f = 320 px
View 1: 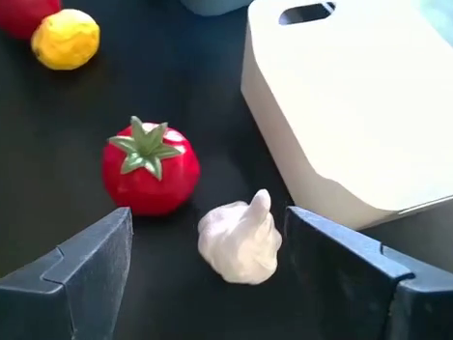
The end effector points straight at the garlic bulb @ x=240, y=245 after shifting 0.9 inches right and 2.4 inches down.
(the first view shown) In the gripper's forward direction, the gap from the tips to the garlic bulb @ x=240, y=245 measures 2.8 inches.
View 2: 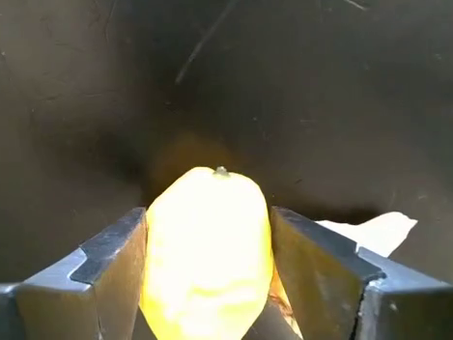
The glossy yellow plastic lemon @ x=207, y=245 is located 0.6 inches from the end effector's fingertips.
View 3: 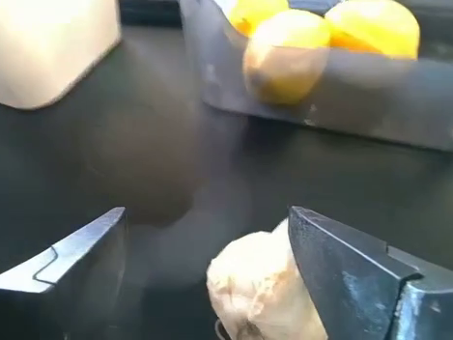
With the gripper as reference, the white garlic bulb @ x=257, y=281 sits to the right.
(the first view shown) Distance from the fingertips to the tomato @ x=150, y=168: 4.0 inches.
